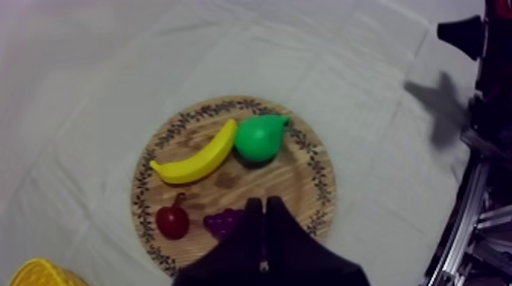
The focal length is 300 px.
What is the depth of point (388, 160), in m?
0.452
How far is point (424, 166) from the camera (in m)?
0.441
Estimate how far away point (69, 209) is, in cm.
46.5
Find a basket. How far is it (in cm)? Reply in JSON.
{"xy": [34, 272], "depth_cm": 33.1}
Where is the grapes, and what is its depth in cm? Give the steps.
Pixel: (221, 222)
Endpoints: (209, 232), (232, 209)
Size in pixels = √((232 − 209)² + (232 − 209)²) = 33 px
Actual size ≈ 4.6 cm
Depth = focal length × actual size / size in pixels = 300 × 4.6 / 33 = 41.8 cm
